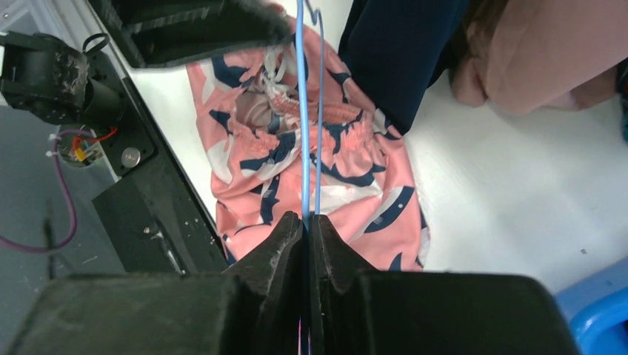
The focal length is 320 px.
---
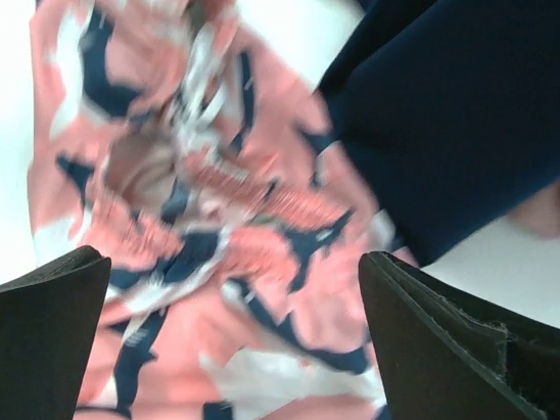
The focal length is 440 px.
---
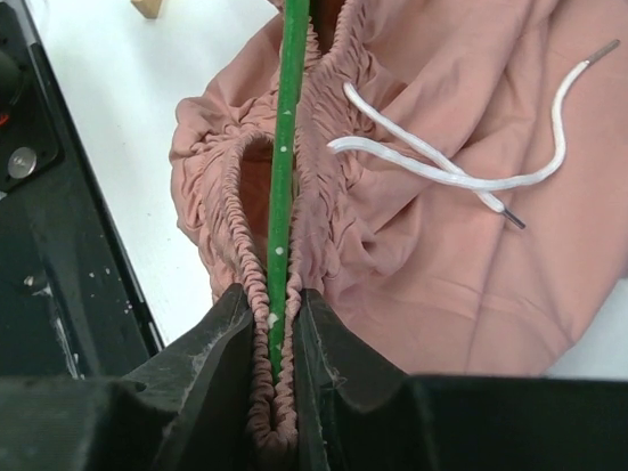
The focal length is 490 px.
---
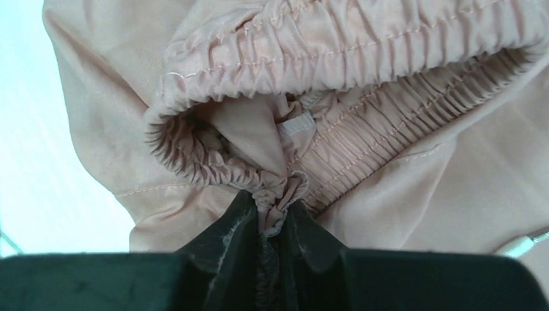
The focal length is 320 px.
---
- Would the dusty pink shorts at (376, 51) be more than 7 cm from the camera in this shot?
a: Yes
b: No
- a
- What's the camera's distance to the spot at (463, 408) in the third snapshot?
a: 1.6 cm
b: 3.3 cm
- b
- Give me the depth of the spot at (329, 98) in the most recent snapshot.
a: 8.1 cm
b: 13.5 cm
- b
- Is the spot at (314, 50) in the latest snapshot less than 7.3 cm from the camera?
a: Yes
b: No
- b
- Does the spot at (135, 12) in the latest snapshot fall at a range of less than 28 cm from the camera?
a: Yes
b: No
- a
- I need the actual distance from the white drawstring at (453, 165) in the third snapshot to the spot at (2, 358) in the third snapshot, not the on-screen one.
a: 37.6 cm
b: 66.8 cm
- a
